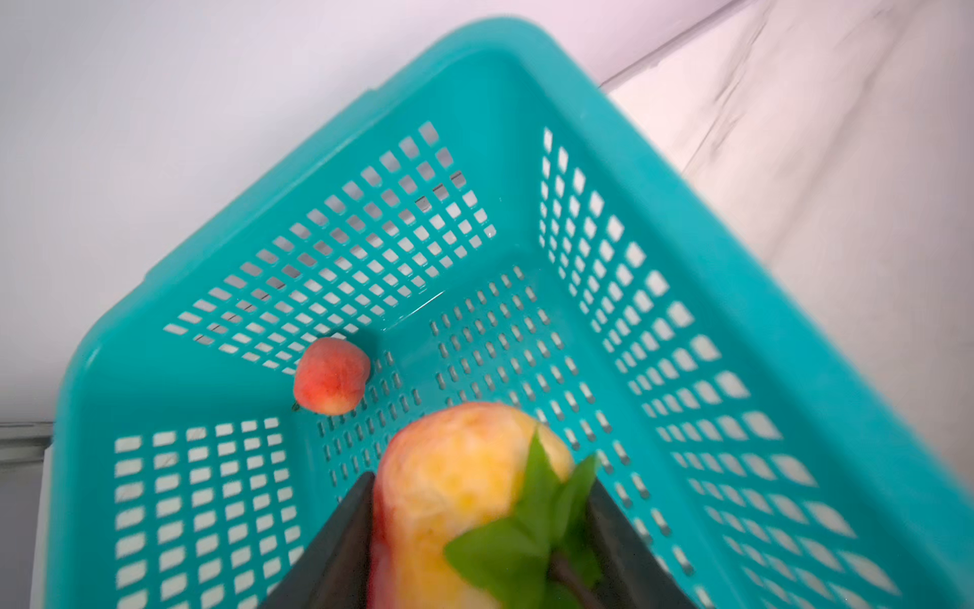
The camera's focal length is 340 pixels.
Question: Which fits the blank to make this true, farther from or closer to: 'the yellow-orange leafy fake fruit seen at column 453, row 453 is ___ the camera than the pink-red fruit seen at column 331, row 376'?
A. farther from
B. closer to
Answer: B. closer to

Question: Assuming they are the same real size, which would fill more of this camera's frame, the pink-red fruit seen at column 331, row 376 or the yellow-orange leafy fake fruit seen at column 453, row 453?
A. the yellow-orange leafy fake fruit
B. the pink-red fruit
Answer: A. the yellow-orange leafy fake fruit

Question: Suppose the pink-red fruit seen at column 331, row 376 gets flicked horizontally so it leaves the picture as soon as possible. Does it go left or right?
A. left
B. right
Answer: A. left

